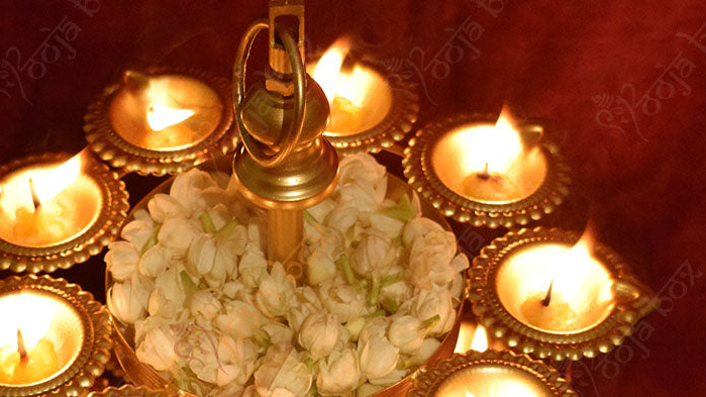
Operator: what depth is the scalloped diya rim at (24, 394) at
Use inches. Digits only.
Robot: 23.6
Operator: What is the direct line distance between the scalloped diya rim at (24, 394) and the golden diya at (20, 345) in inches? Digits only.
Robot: 0.9
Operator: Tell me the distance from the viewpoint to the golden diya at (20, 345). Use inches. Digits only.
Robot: 24.2
